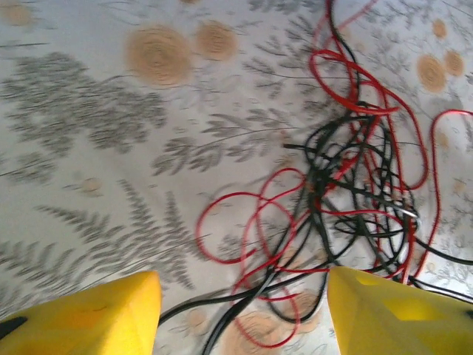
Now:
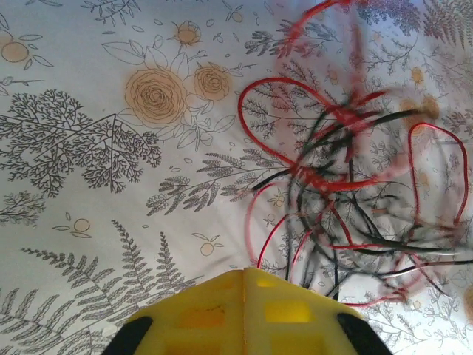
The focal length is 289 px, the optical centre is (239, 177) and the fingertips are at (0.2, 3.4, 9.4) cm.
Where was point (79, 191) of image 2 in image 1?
[88, 151]
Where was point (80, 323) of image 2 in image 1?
[96, 275]
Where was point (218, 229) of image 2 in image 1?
[225, 189]
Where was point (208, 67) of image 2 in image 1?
[211, 26]
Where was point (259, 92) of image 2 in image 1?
[265, 50]
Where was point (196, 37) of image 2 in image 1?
out of view
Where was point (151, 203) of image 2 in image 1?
[158, 163]
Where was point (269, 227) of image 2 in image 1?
[276, 188]
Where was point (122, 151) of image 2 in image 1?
[127, 112]
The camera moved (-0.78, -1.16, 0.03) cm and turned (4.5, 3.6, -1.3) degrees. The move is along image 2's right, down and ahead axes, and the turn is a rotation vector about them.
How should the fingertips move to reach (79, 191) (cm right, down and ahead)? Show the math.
Match in image 1: (88, 151)
Lens distortion: small
Corrected for the turn = (88, 151) rotated by (-4.5, -3.6, 1.3) degrees = (65, 170)
Disparity in y = 170 - 191 = -21 px
Pixels from centre = 170 - 177 = -7 px
Depth = (focal length * move down - pixels from centre * move ahead) / disparity = (289 * (-1.16) - (-7) * 0.03) / (-21) = (-335.24 - (-0.21)) / (-21) = -335.03 / (-21) = 16.0 cm
Right of the camera = (x - centre x) * depth / focal length = (79 - 239) * 16.0 / 289 = -8.9 cm
Down from the camera = (y - centre y) * depth / focal length = (191 - 177) * 16.0 / 289 = 0.8 cm
From the fingertips = (right, down, depth) - fingertips = (-8.9, 0.8, 16.0) - (0.2, 3.4, 9.4) = (-9.1, -2.6, 6.6) cm
Between the fingers? no
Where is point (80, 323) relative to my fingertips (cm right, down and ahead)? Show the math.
Match in image 1: (96, 275)
Lens distortion: small
Corrected for the turn = (96, 275) rotated by (-4.5, -3.6, 1.3) degrees = (65, 301)
Disparity in y = 301 - 323 = -22 px
Pixels from centre = 301 - 177 = 124 px
Depth = (focal length * move down - pixels from centre * move ahead) / disparity = (289 * (-1.16) - 124 * 0.03) / (-22) = (-335.24 - 3.72) / (-22) = -338.96 / (-22) = 15.4 cm
Right of the camera = (x - centre x) * depth / focal length = (80 - 239) * 15.4 / 289 = -8.5 cm
Down from the camera = (y - centre y) * depth / focal length = (323 - 177) * 15.4 / 289 = 7.8 cm
From the fingertips = (right, down, depth) - fingertips = (-8.5, 7.8, 15.4) - (0.2, 3.4, 9.4) = (-8.7, 4.4, 6.0) cm
Between the fingers? no
